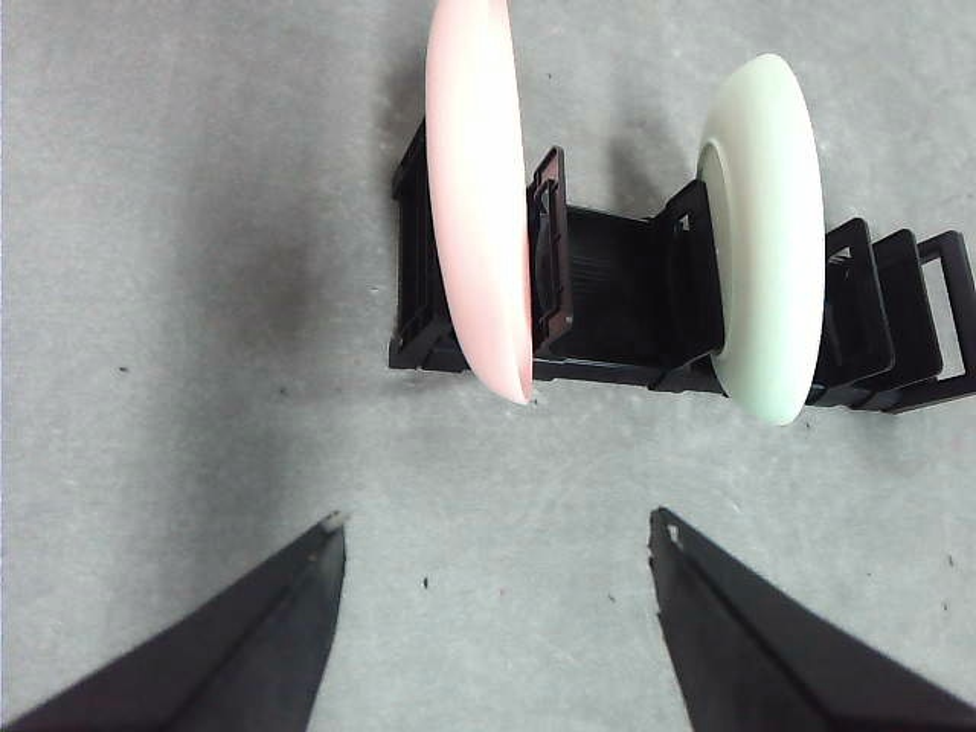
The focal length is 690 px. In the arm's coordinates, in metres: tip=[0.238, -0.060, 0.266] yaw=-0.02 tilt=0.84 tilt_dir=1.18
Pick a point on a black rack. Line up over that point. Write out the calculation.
Black rack: at (626, 288)
Going straight down, the gripper lands at: (310, 616)
Offset right in the image ≈ 0.177 m
Offset up in the image ≈ 0.205 m
Image right, in the arm's axes = (cos(yaw), sin(yaw)) = (cos(-0.02), sin(-0.02)) = (1.000, -0.020)
Image up, in the arm's axes = (-sin(yaw), cos(yaw)) = (0.020, 1.000)
Move = offset right · image right + offset up · image up = 0.177 · (1.000, -0.020) + 0.205 · (0.020, 1.000) = (0.181, 0.201) m
New position = tip + move = (0.238, -0.060) + (0.181, 0.201) = (0.419, 0.141) m
Distance to move = √(0.181² + 0.201²) = 0.270 m
Lined up to begin with (within 0.02 m)? 0.270 ≥ 0.02, so no
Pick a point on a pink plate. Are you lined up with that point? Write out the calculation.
Pink plate: at (476, 163)
Going straight down, the gripper lands at: (310, 616)
Offset right in the image ≈ 0.017 m
Offset up in the image ≈ 0.138 m
Image right, in the arm's axes = (cos(yaw), sin(yaw)) = (cos(-0.02), sin(-0.02)) = (1.000, -0.020)
Image up, in the arm's axes = (-sin(yaw), cos(yaw)) = (0.020, 1.000)
Move = offset right · image right + offset up · image up = 0.017 · (1.000, -0.020) + 0.138 · (0.020, 1.000) = (0.020, 0.138) m
New position = tip + move = (0.238, -0.060) + (0.020, 0.138) = (0.258, 0.078) m
Distance to move = √(0.020² + 0.138²) = 0.139 m
Lined up (within 0.02 m)? 0.139 ≥ 0.02, so no
